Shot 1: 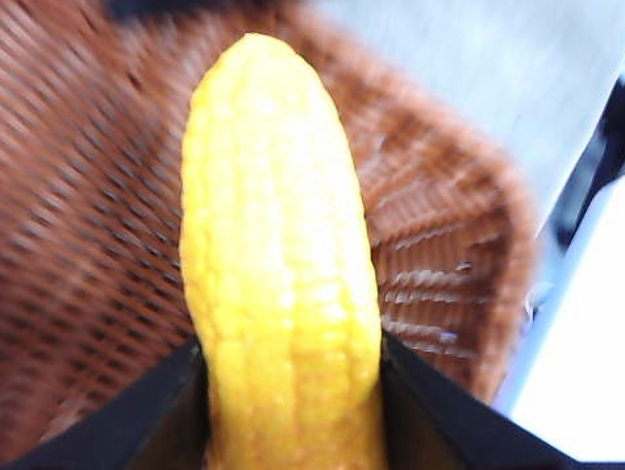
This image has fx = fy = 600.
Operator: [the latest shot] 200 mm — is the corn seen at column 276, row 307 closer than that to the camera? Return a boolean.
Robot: True
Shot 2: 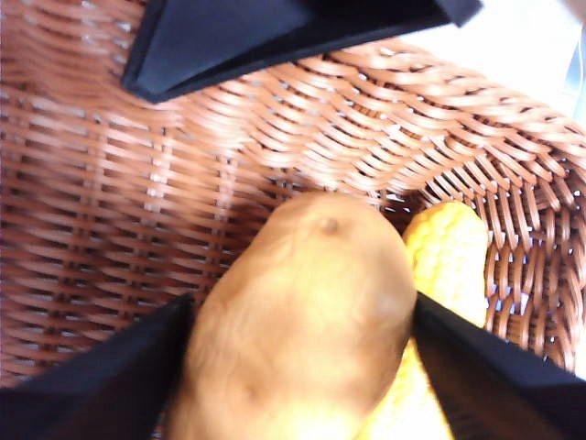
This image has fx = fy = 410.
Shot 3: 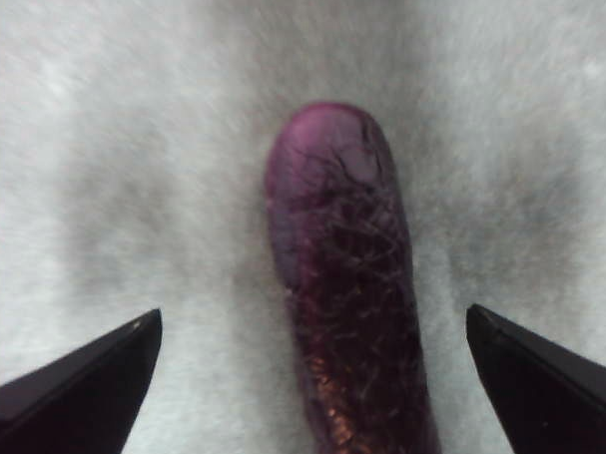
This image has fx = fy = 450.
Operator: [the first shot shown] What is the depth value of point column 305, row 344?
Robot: 101 mm
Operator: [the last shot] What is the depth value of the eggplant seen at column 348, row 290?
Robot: 126 mm
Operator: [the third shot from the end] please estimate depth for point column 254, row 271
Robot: 102 mm
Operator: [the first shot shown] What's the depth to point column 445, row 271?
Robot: 245 mm
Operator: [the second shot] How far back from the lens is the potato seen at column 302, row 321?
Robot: 96 mm
